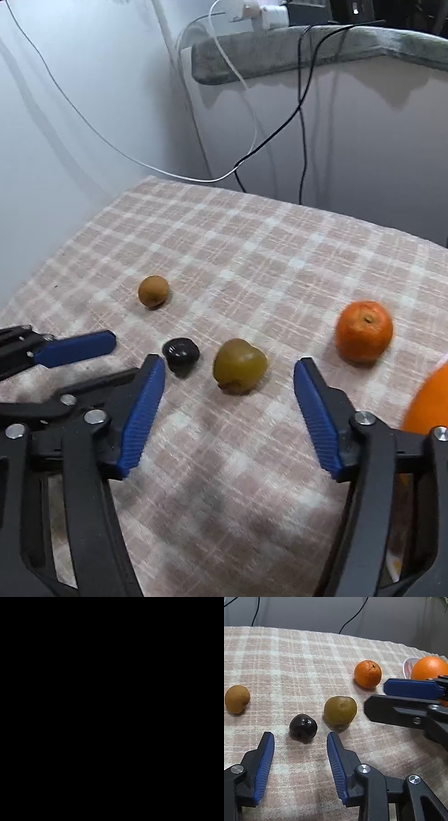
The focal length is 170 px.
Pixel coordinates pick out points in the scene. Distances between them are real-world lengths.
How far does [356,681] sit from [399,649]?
212 millimetres

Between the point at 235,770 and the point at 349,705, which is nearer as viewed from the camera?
the point at 235,770

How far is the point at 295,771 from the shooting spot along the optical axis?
137mm

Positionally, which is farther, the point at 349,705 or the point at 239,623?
the point at 239,623

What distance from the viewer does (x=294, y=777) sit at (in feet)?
0.436

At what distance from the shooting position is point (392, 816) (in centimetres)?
13.7

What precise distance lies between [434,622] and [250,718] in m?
0.718

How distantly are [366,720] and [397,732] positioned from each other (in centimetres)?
4.6

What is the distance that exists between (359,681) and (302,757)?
0.412 feet

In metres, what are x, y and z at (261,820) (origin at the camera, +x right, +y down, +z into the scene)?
(-0.050, 0.086, 0.100)

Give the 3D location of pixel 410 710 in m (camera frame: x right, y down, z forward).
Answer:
(0.047, 0.002, 0.100)

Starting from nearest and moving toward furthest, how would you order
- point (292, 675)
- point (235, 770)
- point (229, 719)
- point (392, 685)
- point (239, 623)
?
point (235, 770) → point (229, 719) → point (392, 685) → point (292, 675) → point (239, 623)

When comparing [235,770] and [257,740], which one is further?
[257,740]

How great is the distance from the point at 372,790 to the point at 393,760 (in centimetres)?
11.8

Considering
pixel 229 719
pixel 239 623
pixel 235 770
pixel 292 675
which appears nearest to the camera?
pixel 235 770

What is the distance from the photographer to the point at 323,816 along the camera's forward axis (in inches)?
4.73

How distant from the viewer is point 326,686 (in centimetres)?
21.1

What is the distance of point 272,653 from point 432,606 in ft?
1.984

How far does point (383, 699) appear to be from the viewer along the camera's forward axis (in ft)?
0.357

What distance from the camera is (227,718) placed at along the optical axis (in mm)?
140

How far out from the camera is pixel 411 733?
21.5cm

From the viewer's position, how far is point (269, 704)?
6.56 inches

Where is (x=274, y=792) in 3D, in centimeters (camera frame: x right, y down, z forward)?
(-4.5, 6.8, 11.8)
